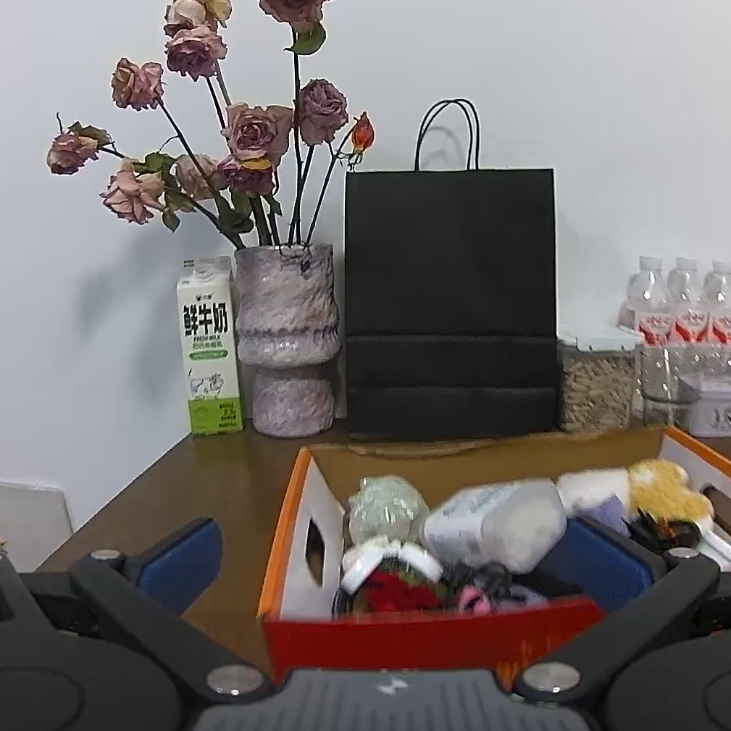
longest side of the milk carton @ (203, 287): 0.237 m
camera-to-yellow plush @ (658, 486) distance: 0.378 m
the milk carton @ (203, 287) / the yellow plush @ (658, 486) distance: 0.576 m
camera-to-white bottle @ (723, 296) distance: 0.683 m
